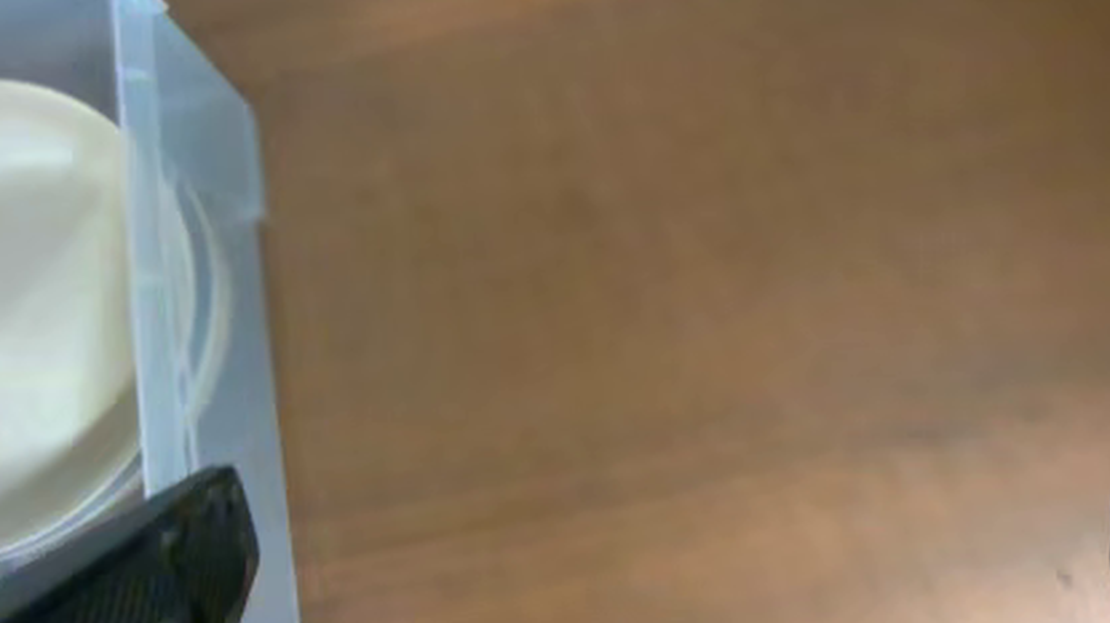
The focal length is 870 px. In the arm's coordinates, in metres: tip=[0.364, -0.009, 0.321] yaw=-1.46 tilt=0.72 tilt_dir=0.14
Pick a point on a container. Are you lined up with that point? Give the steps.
Container: pixel (25, 4)
Going straight down, the gripper lands at: (684, 470)
Offset right in the image ≈ -0.277 m
Offset up in the image ≈ 0.187 m
Image right, in the arm's axes = (cos(yaw), sin(yaw)) = (cos(-1.46), sin(-1.46)) = (0.111, -0.994)
Image up, in the arm's axes = (-sin(yaw), cos(yaw)) = (0.994, 0.111)
Move = offset right × image right + offset up × image up = -0.277 × (0.111, -0.994) + 0.187 × (0.994, 0.111) = (0.155, 0.296) m
New position = tip + move = (0.364, -0.009) + (0.155, 0.296) = (0.519, 0.287) m
Length of the move = √(0.155² + 0.296²) = 0.334 m
Lined up (within 0.02 m)? 0.334 ≥ 0.02, so no
